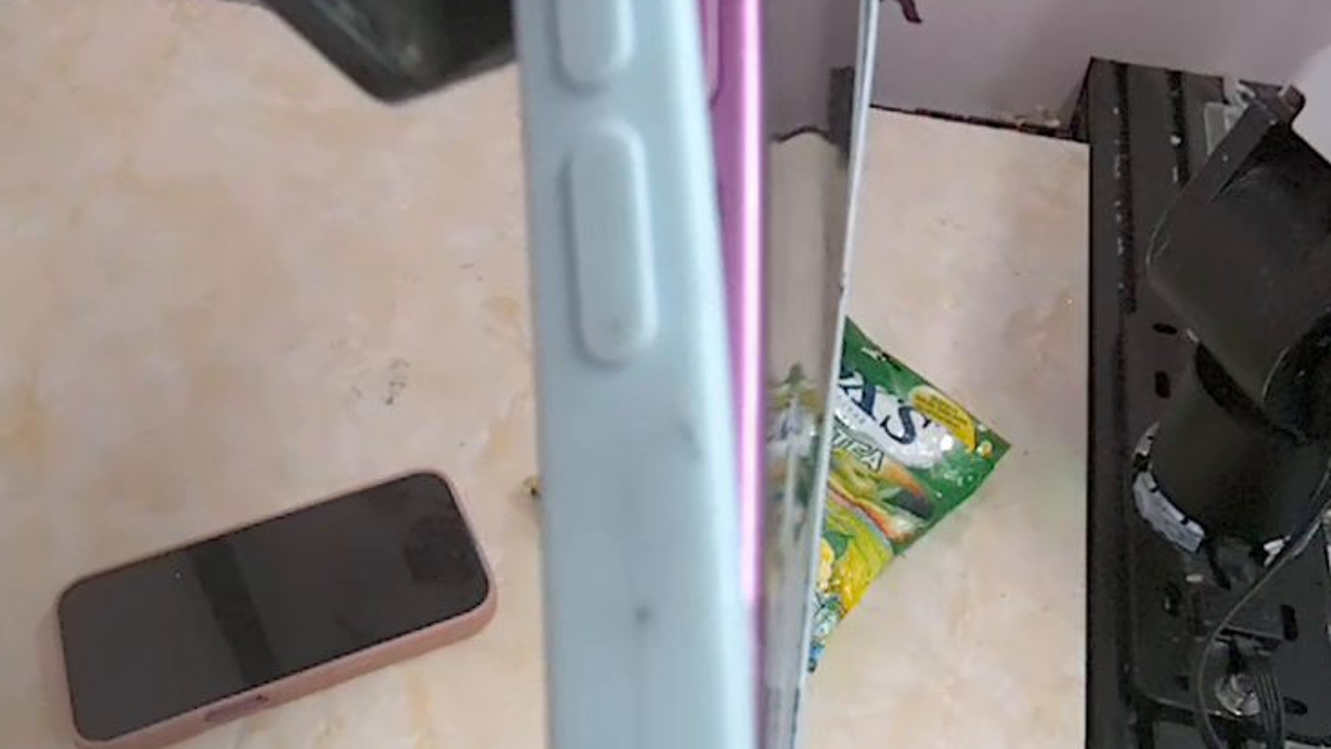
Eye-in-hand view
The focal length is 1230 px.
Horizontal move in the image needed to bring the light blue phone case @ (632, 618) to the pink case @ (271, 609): left.
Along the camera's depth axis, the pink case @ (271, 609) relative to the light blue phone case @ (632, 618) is farther.
